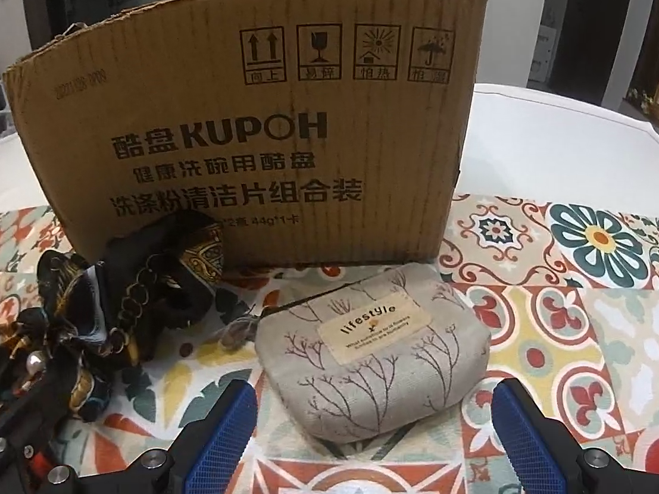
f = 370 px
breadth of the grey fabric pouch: 9.2 cm
